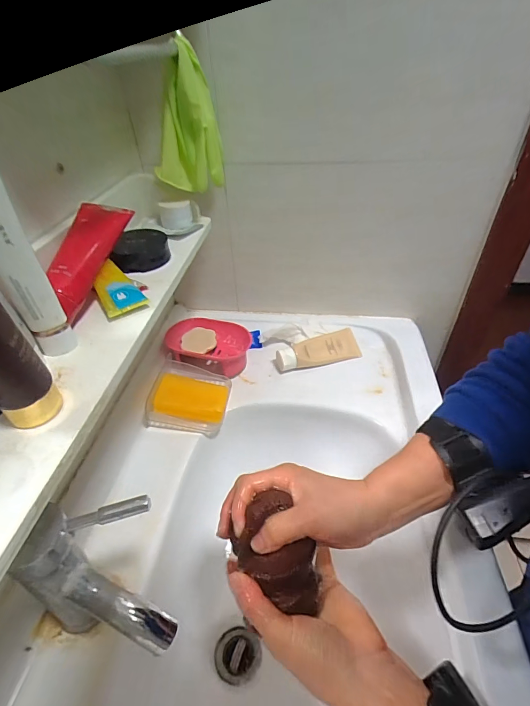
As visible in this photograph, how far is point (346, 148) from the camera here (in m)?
0.499

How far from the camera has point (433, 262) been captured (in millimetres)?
647

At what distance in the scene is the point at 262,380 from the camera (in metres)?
0.636

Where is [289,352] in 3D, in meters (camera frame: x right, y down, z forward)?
(0.043, 0.000, 0.635)

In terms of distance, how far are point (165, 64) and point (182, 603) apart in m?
0.658

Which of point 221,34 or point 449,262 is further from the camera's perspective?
point 449,262

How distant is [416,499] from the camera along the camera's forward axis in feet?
1.023

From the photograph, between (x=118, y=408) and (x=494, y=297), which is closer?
(x=118, y=408)

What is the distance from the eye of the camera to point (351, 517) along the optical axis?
0.966 ft

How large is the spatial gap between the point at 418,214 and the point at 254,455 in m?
0.484

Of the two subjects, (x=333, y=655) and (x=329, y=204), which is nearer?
(x=333, y=655)

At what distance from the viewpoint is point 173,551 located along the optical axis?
498mm

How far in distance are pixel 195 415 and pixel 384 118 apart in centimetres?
48.0

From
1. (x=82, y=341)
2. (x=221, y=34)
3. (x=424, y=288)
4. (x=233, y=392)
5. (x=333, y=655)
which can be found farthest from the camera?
(x=424, y=288)

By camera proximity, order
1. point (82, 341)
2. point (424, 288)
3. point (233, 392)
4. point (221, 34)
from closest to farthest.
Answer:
1. point (82, 341)
2. point (221, 34)
3. point (233, 392)
4. point (424, 288)

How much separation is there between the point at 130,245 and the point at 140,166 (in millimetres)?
222

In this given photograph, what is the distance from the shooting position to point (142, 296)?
373mm

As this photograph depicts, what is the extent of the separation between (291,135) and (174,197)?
18.8 centimetres

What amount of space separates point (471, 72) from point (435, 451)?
44.0 cm

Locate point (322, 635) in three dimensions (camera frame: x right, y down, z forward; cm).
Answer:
(4.5, 22.3, 28.1)

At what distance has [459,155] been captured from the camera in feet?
1.727

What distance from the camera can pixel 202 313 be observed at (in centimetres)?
75.3

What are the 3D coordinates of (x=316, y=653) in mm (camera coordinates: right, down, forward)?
(39, 228, 270)
